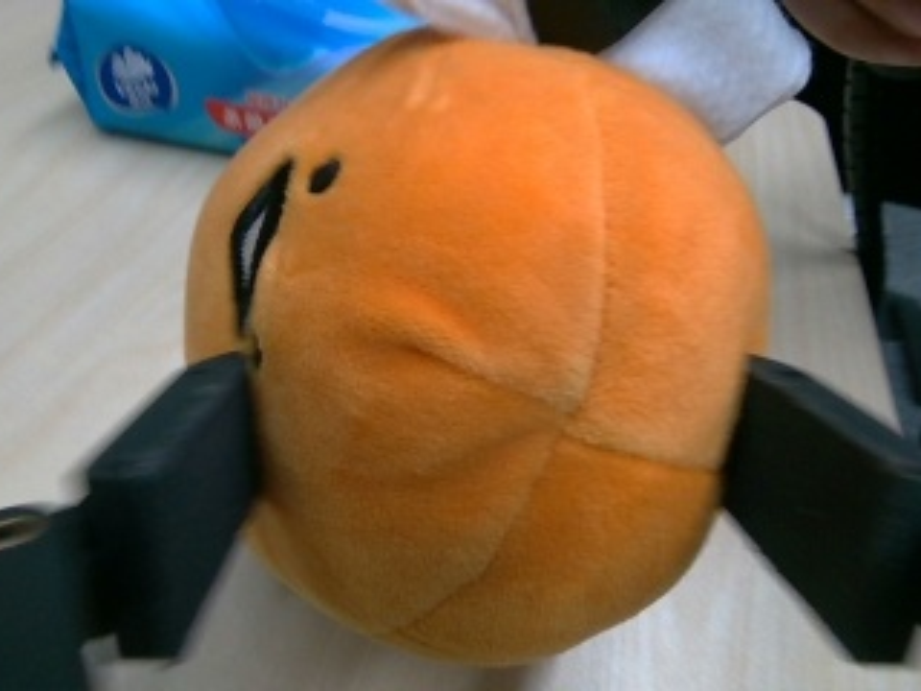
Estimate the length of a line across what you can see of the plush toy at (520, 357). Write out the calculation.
Actual size ≈ 8.2 cm
Edge pixels: (190, 266), (731, 416)
Size in pixels = √((731 - 190)² + (416 - 266)²) = 561 px
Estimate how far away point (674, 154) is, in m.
0.078
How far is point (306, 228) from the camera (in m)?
0.079
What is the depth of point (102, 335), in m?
0.207
